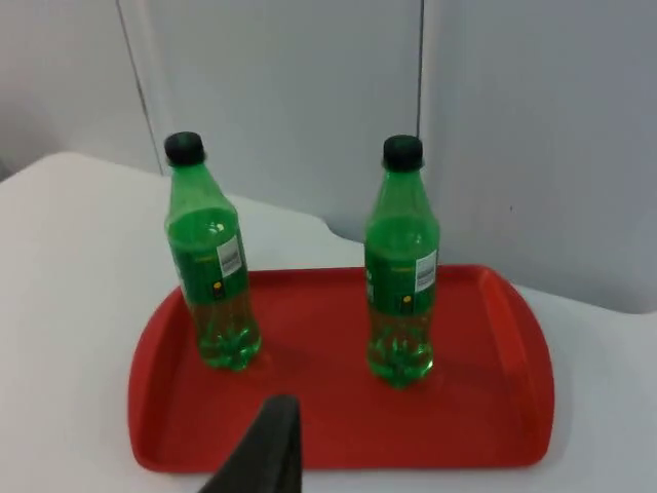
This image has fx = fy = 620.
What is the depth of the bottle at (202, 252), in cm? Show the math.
Real size ≈ 5.8 cm
Edge pixels: (174, 258), (241, 245)
Size in the image = sqrt((241 - 174)^2 + (258 - 245)^2) = 68 px
Depth = focal length * real size / size in the image = 620 * 5.8 / 68 = 52.9 cm
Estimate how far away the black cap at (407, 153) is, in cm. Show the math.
Real size ≈ 2.8 cm
Edge pixels: (384, 153), (422, 153)
Size in the image = 422 - 384 = 38 px
Depth = focal length * real size / size in the image = 620 * 2.8 / 38 = 45.7 cm
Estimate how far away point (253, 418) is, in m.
0.571
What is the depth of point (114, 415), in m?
0.587
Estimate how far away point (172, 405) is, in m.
0.584
